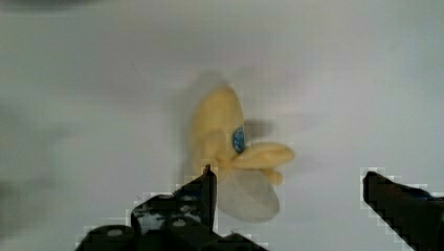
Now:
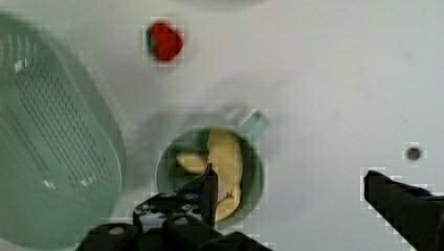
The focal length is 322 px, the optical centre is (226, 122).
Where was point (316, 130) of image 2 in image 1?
out of view
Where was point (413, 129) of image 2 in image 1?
out of view
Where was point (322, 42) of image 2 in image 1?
out of view
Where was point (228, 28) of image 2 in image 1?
out of view
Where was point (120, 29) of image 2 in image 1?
out of view
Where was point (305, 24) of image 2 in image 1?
out of view
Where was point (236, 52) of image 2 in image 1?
out of view
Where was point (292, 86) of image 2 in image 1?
out of view
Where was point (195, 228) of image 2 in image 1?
on the gripper
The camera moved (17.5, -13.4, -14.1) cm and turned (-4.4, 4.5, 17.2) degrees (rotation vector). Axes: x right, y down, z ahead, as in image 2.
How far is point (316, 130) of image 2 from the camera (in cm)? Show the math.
Match in image 1: out of view, so can't triangulate
Estimated depth ≈ 38.8 cm
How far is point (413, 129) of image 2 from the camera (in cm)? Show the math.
Match in image 1: out of view, so can't triangulate
Estimated depth ≈ 38.3 cm
